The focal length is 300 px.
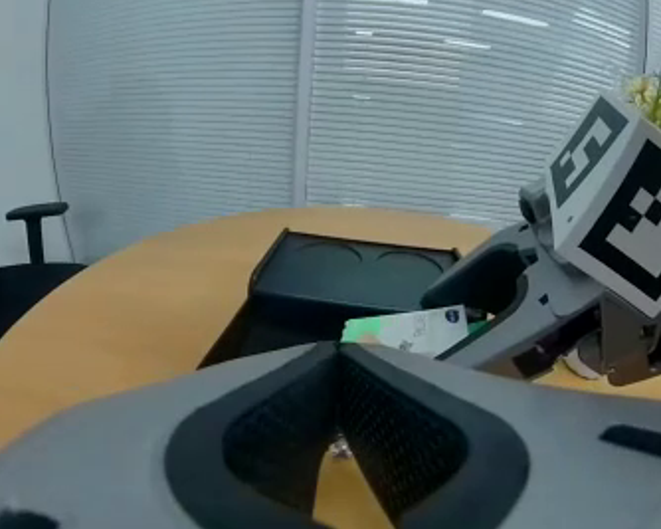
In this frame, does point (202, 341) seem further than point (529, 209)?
Yes

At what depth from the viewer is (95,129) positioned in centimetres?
87.8

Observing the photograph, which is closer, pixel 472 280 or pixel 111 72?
pixel 472 280

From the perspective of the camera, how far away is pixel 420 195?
86.0 centimetres

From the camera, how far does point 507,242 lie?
208 mm

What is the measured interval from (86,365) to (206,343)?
132mm

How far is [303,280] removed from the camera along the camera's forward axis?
32.1cm

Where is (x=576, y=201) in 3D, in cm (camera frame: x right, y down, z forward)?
(10.7, -2.2, 10.5)

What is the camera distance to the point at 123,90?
79.3 cm

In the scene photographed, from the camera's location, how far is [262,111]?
79.0 centimetres

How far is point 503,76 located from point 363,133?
44.4 cm

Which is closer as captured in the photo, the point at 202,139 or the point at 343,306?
the point at 343,306

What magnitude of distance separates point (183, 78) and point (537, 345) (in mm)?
1044

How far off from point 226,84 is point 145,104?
0.32 metres

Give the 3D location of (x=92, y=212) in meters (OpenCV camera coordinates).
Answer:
(-1.020, -0.174, 1.071)

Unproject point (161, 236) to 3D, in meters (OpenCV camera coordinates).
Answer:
(-0.324, -0.043, 0.530)

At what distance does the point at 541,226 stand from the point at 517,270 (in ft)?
0.20

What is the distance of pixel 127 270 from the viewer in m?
0.42

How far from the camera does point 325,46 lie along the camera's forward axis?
0.68 m

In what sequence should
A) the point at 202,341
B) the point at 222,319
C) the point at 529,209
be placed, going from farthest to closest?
the point at 222,319, the point at 202,341, the point at 529,209

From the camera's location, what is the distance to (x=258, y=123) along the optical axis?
81.0cm

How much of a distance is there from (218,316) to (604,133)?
1.282 ft

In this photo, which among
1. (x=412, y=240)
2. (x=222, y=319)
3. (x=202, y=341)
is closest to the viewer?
(x=202, y=341)
